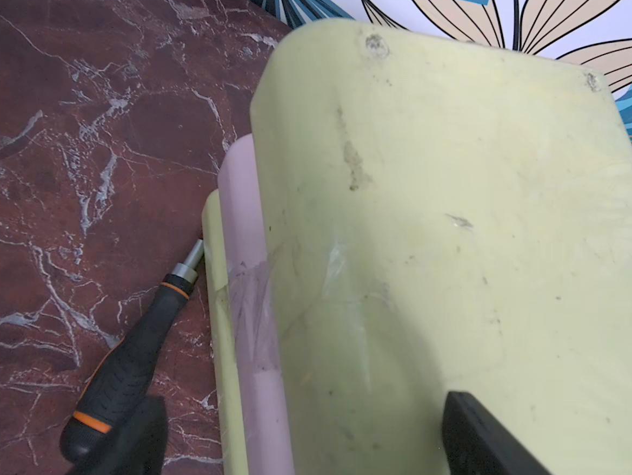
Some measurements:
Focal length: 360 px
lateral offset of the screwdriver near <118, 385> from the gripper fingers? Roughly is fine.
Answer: Left: 0.12 m.
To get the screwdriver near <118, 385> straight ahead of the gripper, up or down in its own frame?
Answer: Down.
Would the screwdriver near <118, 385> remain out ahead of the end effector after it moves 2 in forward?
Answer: Yep.
